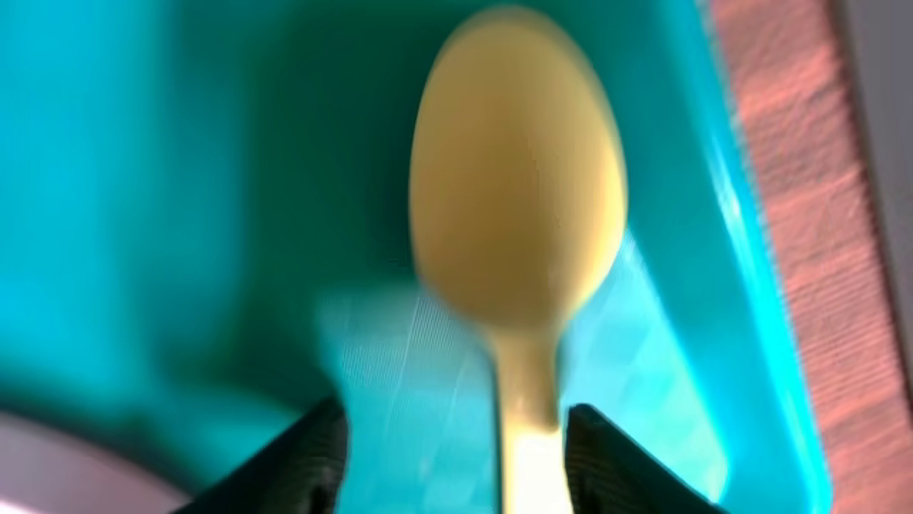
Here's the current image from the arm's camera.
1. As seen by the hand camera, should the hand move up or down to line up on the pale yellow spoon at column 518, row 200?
Up
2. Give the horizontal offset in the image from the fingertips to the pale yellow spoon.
Right 10 mm
